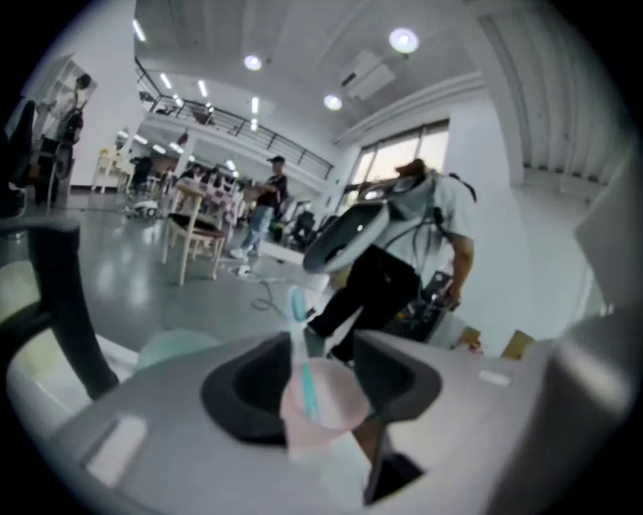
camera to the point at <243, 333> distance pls 0.77 m.
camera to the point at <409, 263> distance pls 0.61 m.
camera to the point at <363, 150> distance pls 4.75 m.
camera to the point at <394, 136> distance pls 3.55 m.
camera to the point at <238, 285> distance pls 1.23 m.
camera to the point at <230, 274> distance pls 1.35 m.
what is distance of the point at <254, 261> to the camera 1.99 m.
